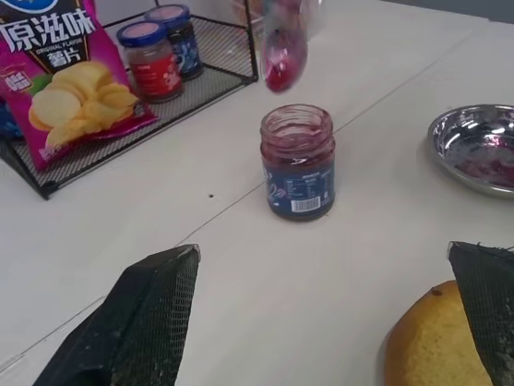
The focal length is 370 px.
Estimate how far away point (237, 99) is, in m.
0.477
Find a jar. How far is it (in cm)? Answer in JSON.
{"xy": [298, 145], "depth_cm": 26.1}
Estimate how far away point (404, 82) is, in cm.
48.3
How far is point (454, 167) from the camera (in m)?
0.315
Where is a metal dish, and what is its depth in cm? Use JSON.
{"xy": [508, 151], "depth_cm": 34.7}
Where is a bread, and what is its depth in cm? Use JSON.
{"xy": [439, 385], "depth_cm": 19.1}
